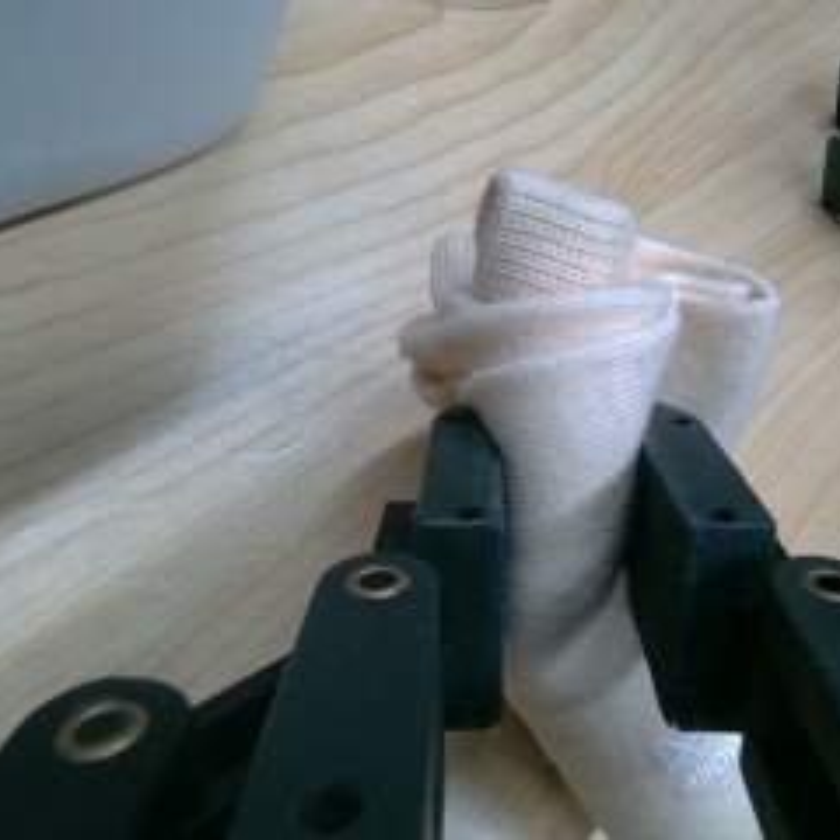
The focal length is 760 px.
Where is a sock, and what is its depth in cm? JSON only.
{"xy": [593, 323], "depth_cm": 8.6}
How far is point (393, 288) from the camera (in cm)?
14.9
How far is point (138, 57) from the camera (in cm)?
10.7
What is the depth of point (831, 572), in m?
0.069
